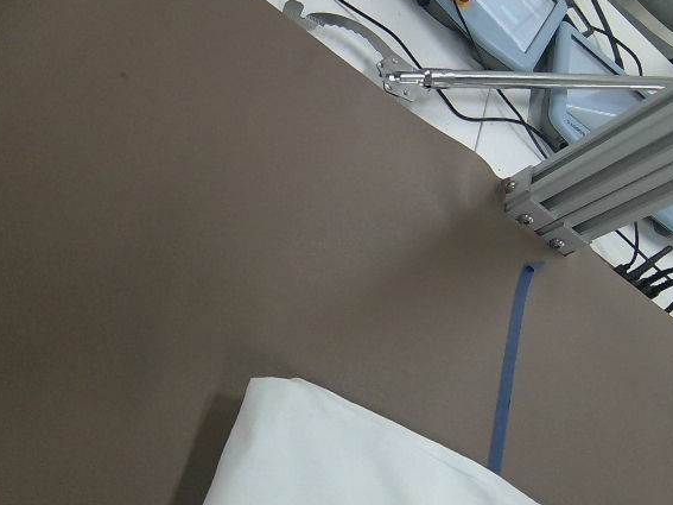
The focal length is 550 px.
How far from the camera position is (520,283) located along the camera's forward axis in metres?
0.379

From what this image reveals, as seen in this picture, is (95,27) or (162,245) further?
(95,27)

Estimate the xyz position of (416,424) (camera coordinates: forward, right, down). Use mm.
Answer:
(294, 42, 92)

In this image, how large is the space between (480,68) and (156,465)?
0.582 meters

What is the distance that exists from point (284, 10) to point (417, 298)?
319 mm

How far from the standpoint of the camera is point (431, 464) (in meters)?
0.278

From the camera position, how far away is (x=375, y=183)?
0.344m

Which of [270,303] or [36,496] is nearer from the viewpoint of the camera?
[36,496]

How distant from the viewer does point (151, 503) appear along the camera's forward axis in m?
0.213

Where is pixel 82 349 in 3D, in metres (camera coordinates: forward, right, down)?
(0.221, -0.103, 0.039)

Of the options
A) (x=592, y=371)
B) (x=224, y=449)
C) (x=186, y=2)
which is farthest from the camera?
(x=592, y=371)

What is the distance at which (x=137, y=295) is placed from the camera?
24.1cm

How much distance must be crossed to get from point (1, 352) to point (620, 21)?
41.04 inches

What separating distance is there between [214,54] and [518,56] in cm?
45.2

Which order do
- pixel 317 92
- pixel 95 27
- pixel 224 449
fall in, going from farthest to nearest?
pixel 317 92
pixel 95 27
pixel 224 449

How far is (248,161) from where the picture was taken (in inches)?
11.82

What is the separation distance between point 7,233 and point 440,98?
1.552 feet

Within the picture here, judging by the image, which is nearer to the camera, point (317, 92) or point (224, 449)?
point (224, 449)

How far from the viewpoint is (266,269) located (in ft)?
0.921

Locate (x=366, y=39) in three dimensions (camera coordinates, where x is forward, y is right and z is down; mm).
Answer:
(554, 29, -212)

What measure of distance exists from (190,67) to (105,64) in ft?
0.150

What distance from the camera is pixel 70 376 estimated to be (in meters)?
0.215

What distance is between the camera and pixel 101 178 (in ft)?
0.830
